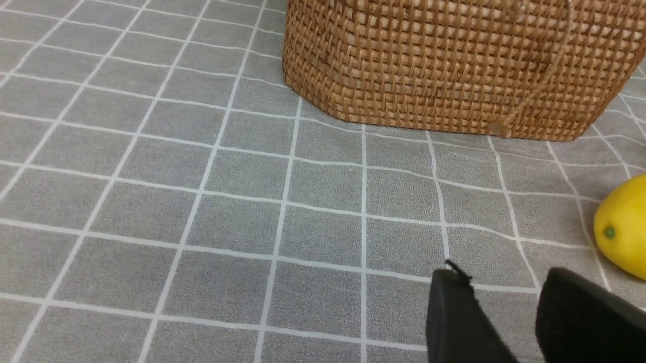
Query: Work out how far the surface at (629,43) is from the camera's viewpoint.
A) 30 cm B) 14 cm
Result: A
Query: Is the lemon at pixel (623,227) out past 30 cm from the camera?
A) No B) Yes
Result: A
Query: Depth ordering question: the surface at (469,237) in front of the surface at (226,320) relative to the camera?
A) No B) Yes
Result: A
